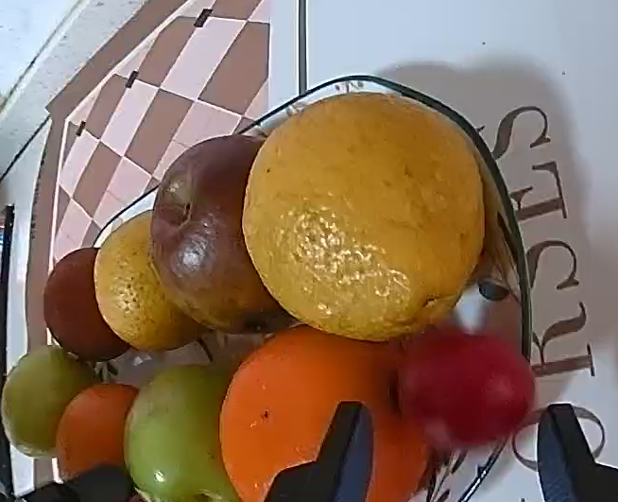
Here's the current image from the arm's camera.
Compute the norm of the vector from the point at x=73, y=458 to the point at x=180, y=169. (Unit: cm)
Approximately 13.7 cm.

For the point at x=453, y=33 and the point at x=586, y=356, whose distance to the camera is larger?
Farther: the point at x=453, y=33

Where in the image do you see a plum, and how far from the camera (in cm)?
x=469, y=388, 12.4 cm

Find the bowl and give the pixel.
x=505, y=233

